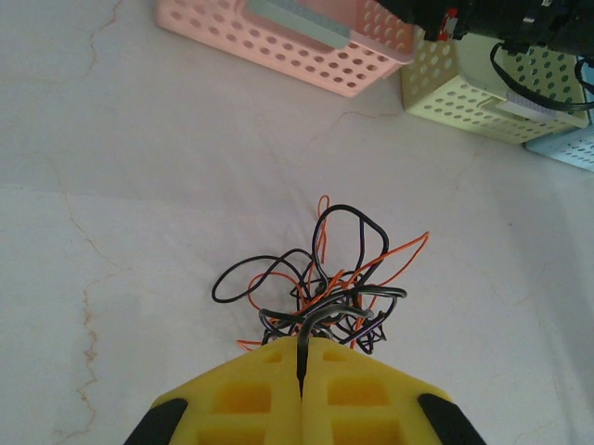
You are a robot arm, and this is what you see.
Answer this for the image: the spot at pixel (x=32, y=205) closer to the camera than the spot at pixel (x=210, y=182)?
Yep.
I need to know which is nearer the camera, the spot at pixel (x=515, y=331) or the spot at pixel (x=187, y=264). Tell me briefly.
The spot at pixel (x=187, y=264) is closer.
Depth of the spot at pixel (x=359, y=51) from the viewer? Tell me briefly.
About 292 millimetres from the camera.
I'd like the distance from the camera to the spot at pixel (x=264, y=86). Tell me briefly.
Close to 326 millimetres.
From this vantage point, how far off is the spot at pixel (x=151, y=346)? Tell me briefly.
Depth: 243 millimetres.
Quick check: how far is the spot at pixel (x=359, y=51) from the spot at pixel (x=264, y=86)? Tell me briefly.
My estimate is 88 millimetres.
